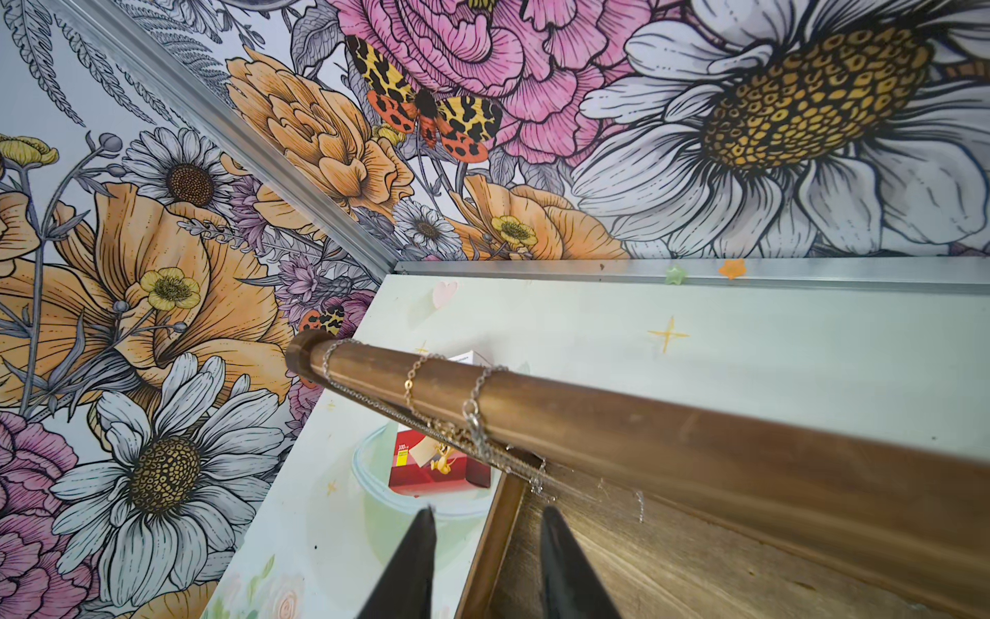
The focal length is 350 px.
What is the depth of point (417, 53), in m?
0.29
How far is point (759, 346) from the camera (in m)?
0.28
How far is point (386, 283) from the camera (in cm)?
66.8
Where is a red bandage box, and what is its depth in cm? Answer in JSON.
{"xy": [431, 469], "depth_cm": 35.0}
